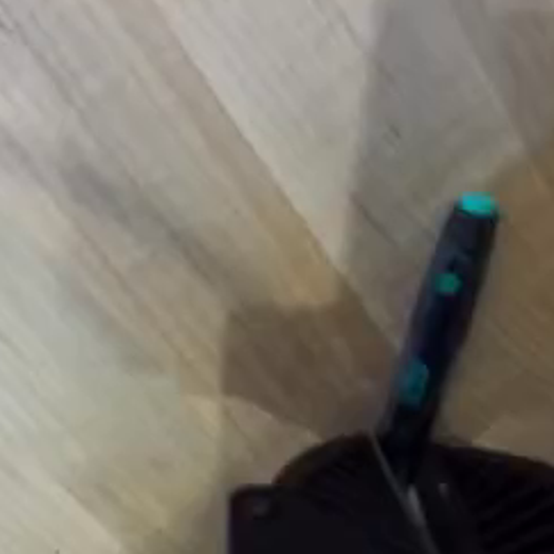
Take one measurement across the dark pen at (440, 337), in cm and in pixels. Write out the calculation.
True span ≈ 1.2 cm
Endpoints: (409, 327), (461, 345)
Span in pixels = √((461 - 409)² + (345 - 327)²) = 55 px
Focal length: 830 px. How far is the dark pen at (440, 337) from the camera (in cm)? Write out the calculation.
Distance = focal length × true span / span in pixels = 830 × 1.2 / 55 = 18.1 cm
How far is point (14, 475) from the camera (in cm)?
21.7
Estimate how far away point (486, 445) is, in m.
0.207
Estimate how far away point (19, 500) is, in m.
0.222
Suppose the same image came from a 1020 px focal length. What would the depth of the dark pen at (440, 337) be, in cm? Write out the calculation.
Distance = focal length × true span / span in pixels = 1020 × 1.2 / 55 = 22.3 cm
